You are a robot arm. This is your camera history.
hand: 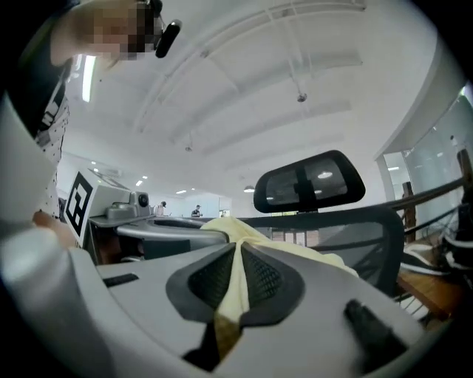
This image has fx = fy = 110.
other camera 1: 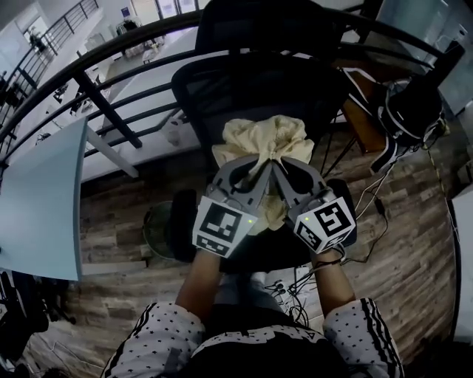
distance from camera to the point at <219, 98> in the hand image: 224cm
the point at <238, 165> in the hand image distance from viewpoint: 549cm
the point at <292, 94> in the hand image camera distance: 209cm
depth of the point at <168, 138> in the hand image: 331cm
